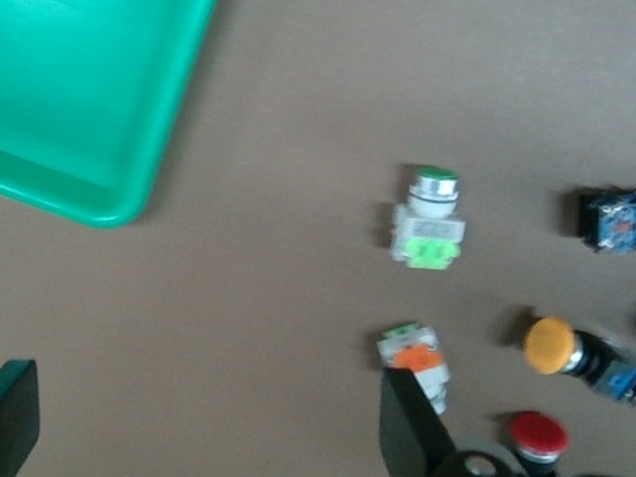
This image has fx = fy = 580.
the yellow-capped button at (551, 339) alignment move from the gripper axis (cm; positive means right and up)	+21.9, -6.8
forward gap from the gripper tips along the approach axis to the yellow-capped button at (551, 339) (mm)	230
